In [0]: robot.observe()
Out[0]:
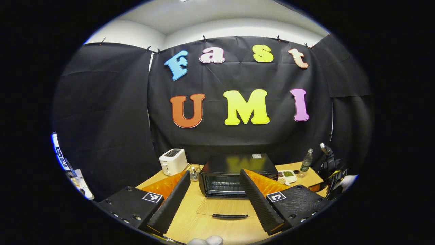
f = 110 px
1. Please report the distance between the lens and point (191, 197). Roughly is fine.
0.42 m
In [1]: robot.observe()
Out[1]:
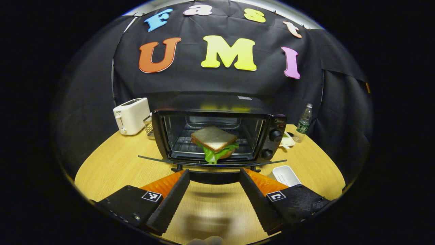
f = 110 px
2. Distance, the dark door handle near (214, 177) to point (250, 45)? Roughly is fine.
0.78 m
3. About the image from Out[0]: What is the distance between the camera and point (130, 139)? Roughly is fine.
0.68 m
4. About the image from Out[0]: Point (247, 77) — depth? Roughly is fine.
0.75 m
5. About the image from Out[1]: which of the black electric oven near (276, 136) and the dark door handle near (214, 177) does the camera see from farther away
the black electric oven
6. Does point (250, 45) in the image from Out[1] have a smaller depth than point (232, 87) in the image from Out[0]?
yes
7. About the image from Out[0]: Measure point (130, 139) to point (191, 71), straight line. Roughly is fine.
0.83 m
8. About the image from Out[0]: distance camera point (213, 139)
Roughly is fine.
0.82 m
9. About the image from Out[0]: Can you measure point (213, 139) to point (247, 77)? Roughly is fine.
0.60 m
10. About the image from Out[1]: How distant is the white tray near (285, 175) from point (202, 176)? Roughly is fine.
0.27 m
